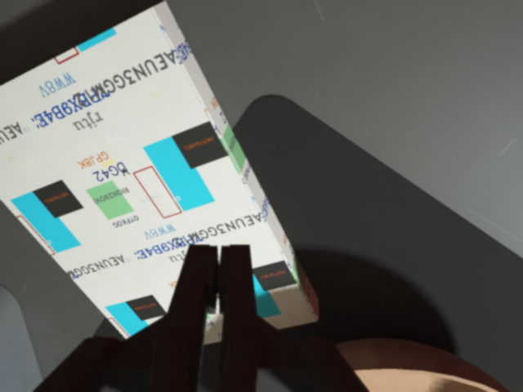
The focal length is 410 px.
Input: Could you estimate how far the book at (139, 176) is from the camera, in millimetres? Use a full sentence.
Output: Along the camera's viewing axis, the book at (139, 176) is 208 millimetres out.
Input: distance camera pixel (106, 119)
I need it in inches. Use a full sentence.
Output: From the viewpoint of this photo, pixel (106, 119) is 8 inches away.
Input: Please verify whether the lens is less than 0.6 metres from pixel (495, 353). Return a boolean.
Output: true
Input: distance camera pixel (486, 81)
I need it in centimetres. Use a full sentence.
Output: Relative to the camera, pixel (486, 81) sits at a depth of 18 centimetres.
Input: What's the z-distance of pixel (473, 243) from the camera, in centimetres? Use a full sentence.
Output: Pixel (473, 243) sits 23 centimetres from the camera.
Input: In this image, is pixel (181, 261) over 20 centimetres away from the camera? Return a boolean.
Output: true
